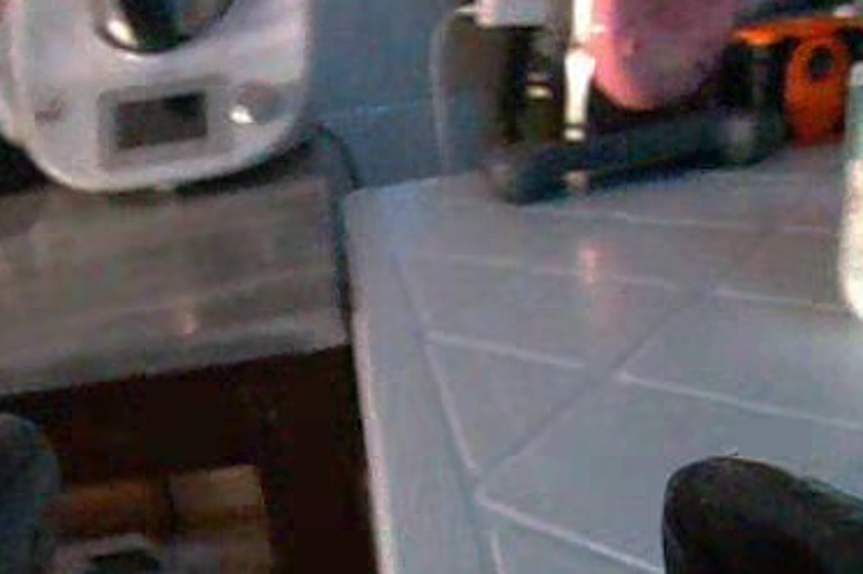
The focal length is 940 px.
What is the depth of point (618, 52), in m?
0.67
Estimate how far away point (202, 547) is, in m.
1.10
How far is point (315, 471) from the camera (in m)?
0.55
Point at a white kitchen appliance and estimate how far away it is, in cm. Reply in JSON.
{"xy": [151, 65], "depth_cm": 85.3}
